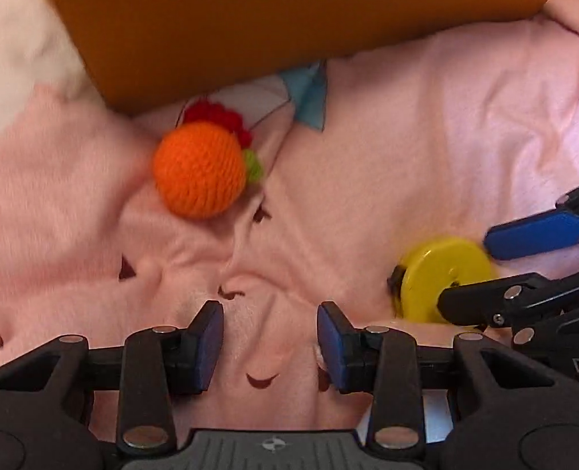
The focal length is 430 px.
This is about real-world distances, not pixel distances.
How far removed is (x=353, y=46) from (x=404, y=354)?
180 mm

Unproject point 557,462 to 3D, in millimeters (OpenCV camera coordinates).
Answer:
(42, 36, 50)

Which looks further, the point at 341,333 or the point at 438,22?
the point at 438,22

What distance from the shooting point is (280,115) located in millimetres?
216

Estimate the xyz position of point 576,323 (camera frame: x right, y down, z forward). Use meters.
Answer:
(0.079, 0.026, 0.097)

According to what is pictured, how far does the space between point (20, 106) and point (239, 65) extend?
10.9 centimetres

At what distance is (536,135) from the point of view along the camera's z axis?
7.91 inches

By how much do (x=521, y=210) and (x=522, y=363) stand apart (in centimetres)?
14.3

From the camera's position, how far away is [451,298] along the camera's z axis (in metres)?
0.177

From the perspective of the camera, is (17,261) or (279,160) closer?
(17,261)

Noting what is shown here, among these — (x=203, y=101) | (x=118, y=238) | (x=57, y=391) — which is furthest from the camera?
(x=203, y=101)

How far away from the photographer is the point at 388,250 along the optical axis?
208mm

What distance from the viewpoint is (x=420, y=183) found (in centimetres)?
21.0

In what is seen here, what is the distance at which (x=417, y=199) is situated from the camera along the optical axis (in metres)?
0.209

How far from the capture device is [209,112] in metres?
0.189

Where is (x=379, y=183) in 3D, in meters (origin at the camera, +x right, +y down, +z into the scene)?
(0.045, -0.025, 0.209)

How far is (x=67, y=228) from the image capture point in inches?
6.04

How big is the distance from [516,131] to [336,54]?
0.355ft

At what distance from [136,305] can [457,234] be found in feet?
0.519

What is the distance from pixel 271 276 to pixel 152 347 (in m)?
0.111

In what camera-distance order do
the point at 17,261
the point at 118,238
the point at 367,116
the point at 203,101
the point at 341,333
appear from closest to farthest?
the point at 341,333
the point at 17,261
the point at 118,238
the point at 203,101
the point at 367,116

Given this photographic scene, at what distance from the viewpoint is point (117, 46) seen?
0.149 metres
